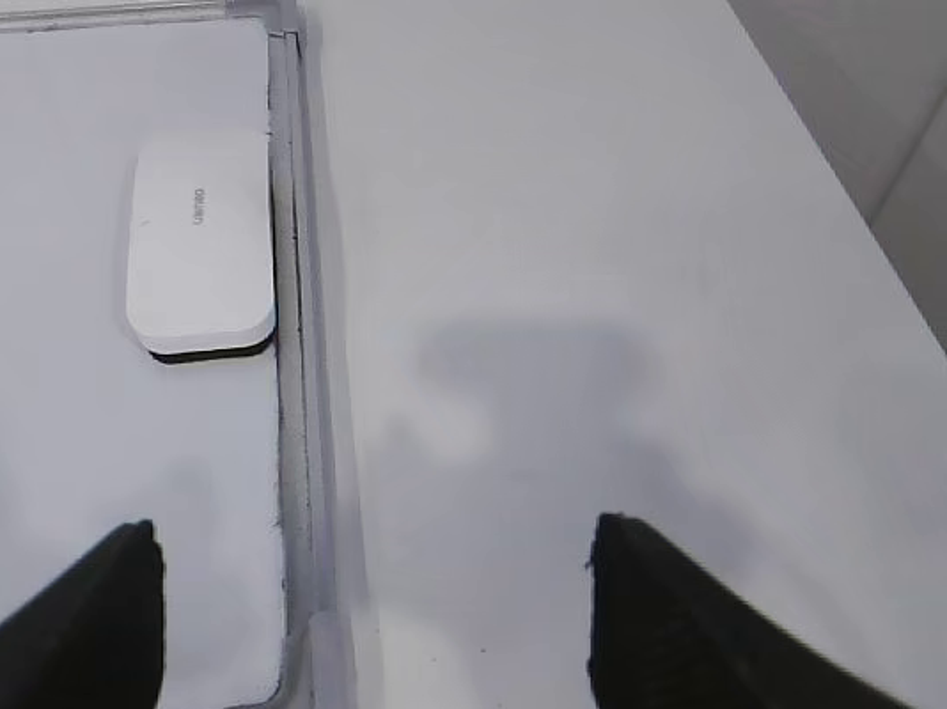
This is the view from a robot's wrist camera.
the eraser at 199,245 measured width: 0.063 m
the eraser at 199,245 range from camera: 0.381 m
